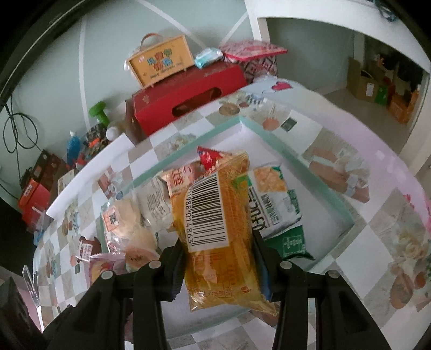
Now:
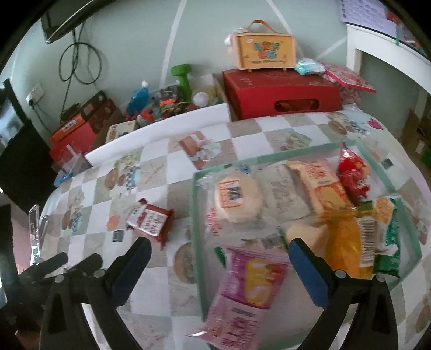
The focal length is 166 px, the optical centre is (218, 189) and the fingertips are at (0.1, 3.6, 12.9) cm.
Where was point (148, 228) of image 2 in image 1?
[85, 257]
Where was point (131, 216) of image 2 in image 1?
[77, 251]
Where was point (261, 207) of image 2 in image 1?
[140, 221]
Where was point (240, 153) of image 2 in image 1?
[134, 176]
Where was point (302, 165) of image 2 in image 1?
[168, 174]
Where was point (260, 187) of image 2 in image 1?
[139, 203]
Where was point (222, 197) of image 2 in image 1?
[107, 223]
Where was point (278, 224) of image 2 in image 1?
[159, 230]
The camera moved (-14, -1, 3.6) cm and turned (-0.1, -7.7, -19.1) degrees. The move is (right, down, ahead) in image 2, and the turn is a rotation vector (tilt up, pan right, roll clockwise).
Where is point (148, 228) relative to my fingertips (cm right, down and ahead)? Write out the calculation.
Same point in image 1: (85, 257)
Lens distortion: too large to triangulate
Depth ≈ 19.9 cm
Right of the camera ≈ -9.2 cm
Down from the camera ≈ 5.0 cm
Offset = (right, down, depth) - fingertips = (-9.2, 5.0, 19.9) - (0.1, 3.6, 12.9) = (-9.3, 1.4, 7.0) cm
Would closing now pinch that exact spot? no
